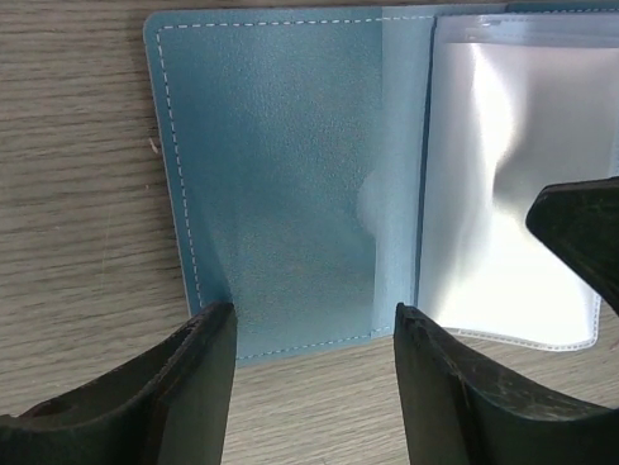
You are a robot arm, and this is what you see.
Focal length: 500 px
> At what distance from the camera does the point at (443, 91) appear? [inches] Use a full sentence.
The camera's distance to the point at (443, 91) comes out to 5.7 in.
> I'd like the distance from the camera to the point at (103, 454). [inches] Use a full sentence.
Looking through the camera, the point at (103, 454) is about 2.3 in away.
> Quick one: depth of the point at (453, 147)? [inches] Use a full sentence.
The point at (453, 147) sits 5.9 in from the camera.
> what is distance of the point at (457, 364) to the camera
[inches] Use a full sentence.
As far as I can tell, the point at (457, 364) is 3.7 in from the camera.
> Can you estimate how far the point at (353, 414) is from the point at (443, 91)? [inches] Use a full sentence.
The 3D distance between the point at (443, 91) and the point at (353, 414) comes to 4.7 in.
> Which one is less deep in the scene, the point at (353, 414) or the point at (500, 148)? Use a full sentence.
Between the point at (353, 414) and the point at (500, 148), the one that comes first in depth is the point at (500, 148).
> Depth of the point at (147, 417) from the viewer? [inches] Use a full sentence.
Seen from the camera, the point at (147, 417) lies at a depth of 2.9 in.
